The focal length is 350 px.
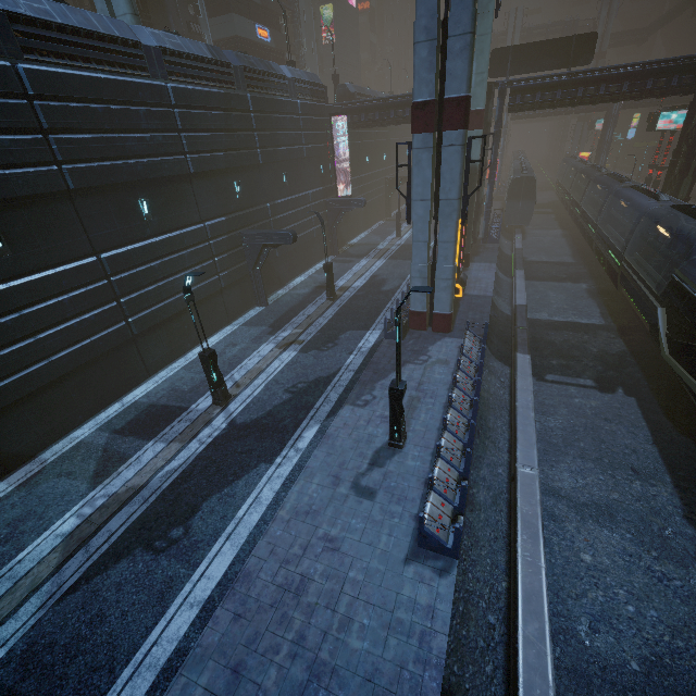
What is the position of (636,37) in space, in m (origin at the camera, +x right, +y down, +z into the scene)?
(48.33, -51.97, 58.25)

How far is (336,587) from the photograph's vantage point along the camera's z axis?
822cm

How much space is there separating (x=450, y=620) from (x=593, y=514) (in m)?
5.87

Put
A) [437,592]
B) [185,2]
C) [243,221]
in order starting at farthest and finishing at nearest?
[185,2] → [243,221] → [437,592]

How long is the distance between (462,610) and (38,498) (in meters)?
13.0

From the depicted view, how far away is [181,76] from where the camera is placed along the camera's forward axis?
1666 cm

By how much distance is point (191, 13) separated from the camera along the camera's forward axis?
2850 cm

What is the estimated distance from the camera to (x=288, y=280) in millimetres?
27141

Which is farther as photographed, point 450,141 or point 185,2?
point 185,2

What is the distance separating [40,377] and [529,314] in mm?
24401

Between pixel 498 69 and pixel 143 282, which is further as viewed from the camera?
pixel 498 69

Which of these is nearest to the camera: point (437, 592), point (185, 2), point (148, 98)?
point (437, 592)

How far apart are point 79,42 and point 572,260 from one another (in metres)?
33.9

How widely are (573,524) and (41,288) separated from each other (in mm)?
18837

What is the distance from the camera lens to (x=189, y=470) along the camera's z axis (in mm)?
11648

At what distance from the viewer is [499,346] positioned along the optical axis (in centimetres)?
1836

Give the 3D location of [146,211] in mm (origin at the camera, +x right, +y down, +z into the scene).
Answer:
(-8972, -6070, 15477)

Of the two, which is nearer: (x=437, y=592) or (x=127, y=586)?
(x=437, y=592)

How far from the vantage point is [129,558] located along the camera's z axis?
30.2 feet

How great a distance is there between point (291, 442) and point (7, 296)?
10.4 meters

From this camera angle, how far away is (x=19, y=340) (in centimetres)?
1191

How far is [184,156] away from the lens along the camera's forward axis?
55.8ft

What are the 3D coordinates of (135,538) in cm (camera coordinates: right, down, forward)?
(-591, 531, 968)
